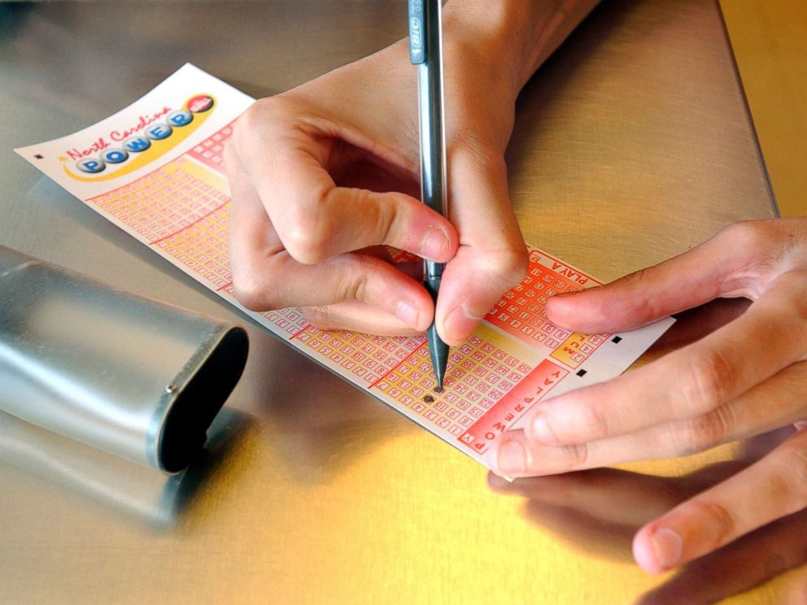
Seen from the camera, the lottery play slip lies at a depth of 38.5 centimeters.
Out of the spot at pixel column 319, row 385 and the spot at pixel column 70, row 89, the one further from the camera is the spot at pixel column 70, row 89.
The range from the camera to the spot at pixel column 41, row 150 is 46.1 centimeters.
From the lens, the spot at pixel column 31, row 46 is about 51.4 centimeters away.
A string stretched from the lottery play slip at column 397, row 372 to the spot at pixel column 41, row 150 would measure 16.5 centimeters.
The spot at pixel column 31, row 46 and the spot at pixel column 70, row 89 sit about 3.5 centimeters from each other.
